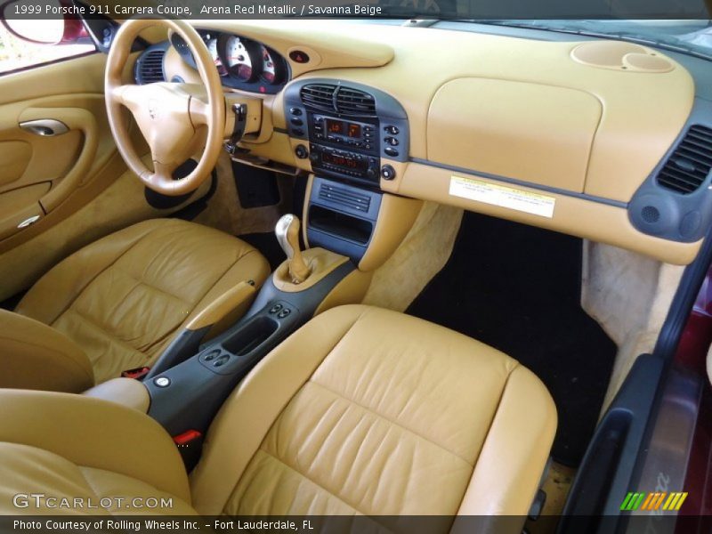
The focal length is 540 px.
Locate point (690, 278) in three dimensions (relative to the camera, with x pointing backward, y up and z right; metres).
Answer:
(-1.25, -0.03, 0.78)

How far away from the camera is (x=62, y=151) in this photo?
1.79 meters

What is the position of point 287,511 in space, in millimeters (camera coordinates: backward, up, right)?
(-993, -453, -128)

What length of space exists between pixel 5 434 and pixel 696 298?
136cm

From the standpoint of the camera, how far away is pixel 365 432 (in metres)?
1.09

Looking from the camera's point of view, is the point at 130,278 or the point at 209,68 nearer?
the point at 209,68

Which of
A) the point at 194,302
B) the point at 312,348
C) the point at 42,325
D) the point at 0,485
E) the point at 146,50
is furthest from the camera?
the point at 146,50

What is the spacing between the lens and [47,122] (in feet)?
5.57

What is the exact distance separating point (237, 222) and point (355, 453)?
147cm

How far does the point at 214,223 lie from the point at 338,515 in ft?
5.22

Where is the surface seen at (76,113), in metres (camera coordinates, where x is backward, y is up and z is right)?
(-1.77, 0.51, -0.93)

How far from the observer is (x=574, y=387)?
1610 mm

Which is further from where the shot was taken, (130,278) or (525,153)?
(130,278)

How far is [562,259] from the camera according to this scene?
1923mm

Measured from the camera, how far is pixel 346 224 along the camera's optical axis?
1.75 meters

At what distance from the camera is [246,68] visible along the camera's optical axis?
1593 mm

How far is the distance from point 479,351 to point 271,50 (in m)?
1.00

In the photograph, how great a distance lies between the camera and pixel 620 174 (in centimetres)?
116

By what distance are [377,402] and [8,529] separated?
2.48 ft

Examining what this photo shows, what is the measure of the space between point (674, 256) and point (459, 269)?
876 millimetres

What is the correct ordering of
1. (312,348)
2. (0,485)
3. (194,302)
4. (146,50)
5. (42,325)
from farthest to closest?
(146,50)
(194,302)
(312,348)
(42,325)
(0,485)

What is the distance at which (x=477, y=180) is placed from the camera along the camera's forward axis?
137 centimetres

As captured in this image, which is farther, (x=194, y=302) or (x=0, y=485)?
(x=194, y=302)
